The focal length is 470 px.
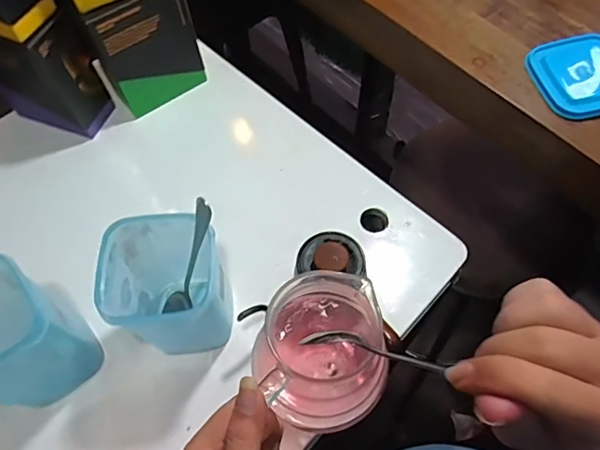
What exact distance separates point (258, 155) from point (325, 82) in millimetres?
1193

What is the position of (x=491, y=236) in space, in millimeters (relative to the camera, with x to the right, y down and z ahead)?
(330, 19, 795)

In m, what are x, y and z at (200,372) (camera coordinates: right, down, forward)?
(-0.108, 0.161, 0.526)

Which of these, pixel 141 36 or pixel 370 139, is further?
pixel 370 139

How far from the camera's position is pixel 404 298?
56.3cm

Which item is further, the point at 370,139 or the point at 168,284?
the point at 370,139

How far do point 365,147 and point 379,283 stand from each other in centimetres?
118.9

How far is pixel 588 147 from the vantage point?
428 mm

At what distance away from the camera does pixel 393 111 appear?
1.583 metres

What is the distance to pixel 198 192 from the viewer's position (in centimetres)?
65.1

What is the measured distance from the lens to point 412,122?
5.037 feet

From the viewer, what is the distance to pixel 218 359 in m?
0.525

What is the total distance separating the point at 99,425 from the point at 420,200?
0.599m

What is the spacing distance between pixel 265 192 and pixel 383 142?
44.68 inches

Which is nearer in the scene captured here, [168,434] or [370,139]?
[168,434]

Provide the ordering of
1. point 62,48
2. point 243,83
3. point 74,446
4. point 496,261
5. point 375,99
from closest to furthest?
point 74,446 → point 62,48 → point 243,83 → point 496,261 → point 375,99

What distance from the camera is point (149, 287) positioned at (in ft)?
1.735

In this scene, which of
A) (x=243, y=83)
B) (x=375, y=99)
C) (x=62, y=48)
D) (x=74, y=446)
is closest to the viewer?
(x=74, y=446)

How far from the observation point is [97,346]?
529 millimetres

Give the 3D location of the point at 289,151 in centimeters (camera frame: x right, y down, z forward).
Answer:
(-1.4, -9.9, 63.9)

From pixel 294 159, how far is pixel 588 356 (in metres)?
0.480

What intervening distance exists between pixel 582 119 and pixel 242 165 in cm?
40.8

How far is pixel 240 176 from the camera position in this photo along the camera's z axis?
0.648 meters
